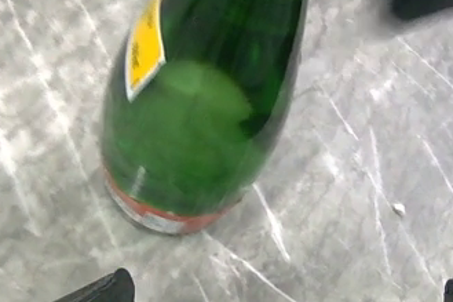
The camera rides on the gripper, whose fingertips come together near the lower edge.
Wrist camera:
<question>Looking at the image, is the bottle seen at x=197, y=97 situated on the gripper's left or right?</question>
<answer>left</answer>
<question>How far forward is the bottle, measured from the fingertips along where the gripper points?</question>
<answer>Roughly 0.055 m ahead of the tips.</answer>
